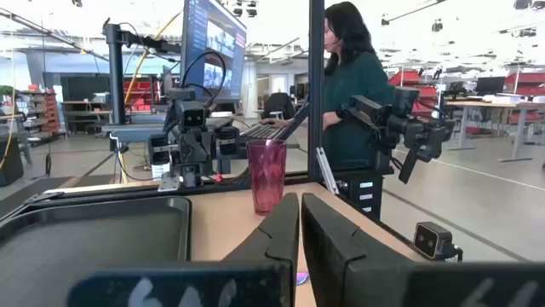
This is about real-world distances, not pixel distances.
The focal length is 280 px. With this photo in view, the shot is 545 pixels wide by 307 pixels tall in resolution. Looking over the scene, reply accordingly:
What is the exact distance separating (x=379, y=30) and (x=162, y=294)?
5.181 metres

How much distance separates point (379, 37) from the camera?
4.494 metres

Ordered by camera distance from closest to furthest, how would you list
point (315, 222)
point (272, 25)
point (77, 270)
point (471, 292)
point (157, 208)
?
point (471, 292) → point (315, 222) → point (77, 270) → point (157, 208) → point (272, 25)

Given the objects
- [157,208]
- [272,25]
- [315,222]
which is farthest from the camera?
[272,25]

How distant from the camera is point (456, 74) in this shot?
454.8cm

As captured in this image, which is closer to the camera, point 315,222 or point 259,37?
point 315,222

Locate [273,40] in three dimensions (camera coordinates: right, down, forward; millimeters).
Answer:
(-19, -1790, 4262)

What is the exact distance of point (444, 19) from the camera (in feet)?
14.217

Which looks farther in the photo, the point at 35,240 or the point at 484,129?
the point at 484,129

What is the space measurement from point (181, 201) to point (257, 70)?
4.131 meters

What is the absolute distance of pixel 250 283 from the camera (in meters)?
0.035

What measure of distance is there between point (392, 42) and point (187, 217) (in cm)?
493.4

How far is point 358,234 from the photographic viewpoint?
0.227 ft

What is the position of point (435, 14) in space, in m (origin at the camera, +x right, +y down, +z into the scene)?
(2.544, -2.249, 4.322)

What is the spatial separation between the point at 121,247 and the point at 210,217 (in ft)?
0.513

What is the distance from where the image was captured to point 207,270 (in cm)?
3.5

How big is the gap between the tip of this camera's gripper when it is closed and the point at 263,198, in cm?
45.3

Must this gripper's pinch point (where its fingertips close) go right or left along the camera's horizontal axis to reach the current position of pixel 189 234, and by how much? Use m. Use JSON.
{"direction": "left", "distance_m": 0.153}

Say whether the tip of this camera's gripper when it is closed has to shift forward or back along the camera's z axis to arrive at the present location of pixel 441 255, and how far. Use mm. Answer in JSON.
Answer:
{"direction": "forward", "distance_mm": 291}

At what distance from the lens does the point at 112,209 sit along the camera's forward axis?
0.549 m

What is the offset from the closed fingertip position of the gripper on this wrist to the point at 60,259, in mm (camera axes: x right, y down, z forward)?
(-327, 134, 294)

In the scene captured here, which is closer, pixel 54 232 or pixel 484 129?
pixel 54 232

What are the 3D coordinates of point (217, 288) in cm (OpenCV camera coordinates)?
(-0.7, 1.7, 3.6)

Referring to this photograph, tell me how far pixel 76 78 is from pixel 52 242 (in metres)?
5.190

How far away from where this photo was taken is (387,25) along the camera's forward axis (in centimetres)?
443.2

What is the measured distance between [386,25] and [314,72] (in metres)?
4.527
